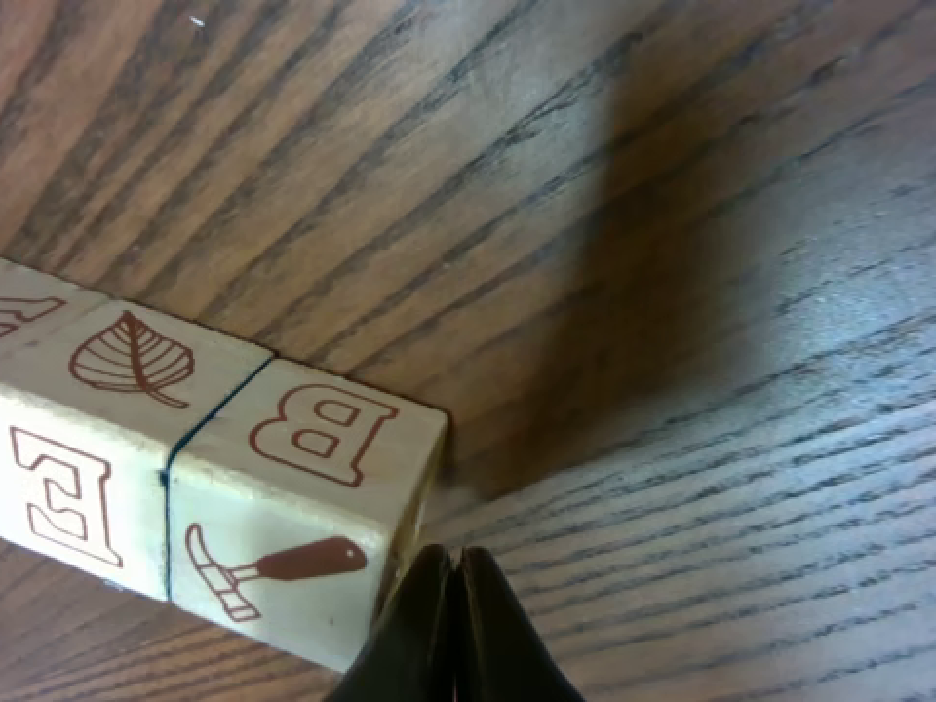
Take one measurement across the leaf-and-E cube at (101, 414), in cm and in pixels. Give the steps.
Real span ≈ 4.0 cm
Edge pixels: (45, 554), (145, 309)
Span in the image = √((145 − 45)² + (554 − 309)²) = 265 px
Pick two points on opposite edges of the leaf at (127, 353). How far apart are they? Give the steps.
Real span ≈ 1.7 cm
Edge pixels: (83, 343), (193, 370)
Span in the image = √((193 − 83)² + (370 − 343)²) = 113 px
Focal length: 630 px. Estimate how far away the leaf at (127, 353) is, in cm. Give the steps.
Depth = focal length × real span ÷ span in the image = 630 × 1.7 ÷ 113 = 9.5 cm
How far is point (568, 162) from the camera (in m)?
0.081
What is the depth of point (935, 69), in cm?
6.8
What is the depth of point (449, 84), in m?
0.081
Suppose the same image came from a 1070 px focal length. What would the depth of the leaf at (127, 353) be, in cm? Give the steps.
Depth = focal length × real span ÷ span in the image = 1070 × 1.7 ÷ 113 = 16.1 cm
